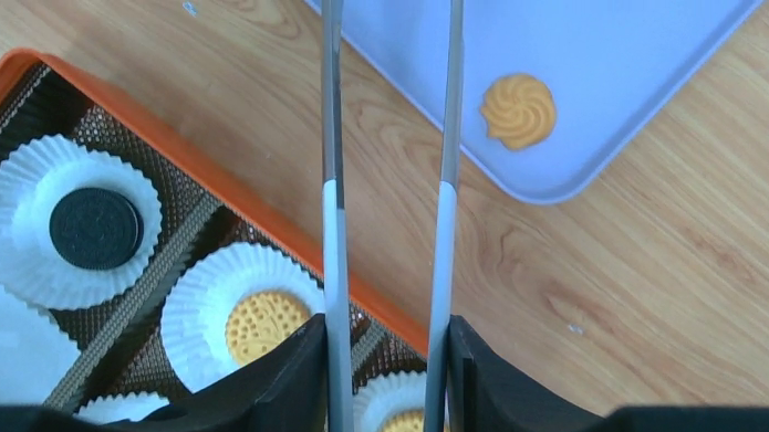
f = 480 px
Q1. I'm wondering whether the swirl cookie is less wide than 6 cm.
A1. yes

Q2. Guess how far the swirl cookie is from the lens. A rough figure will do.
A2. around 26 cm

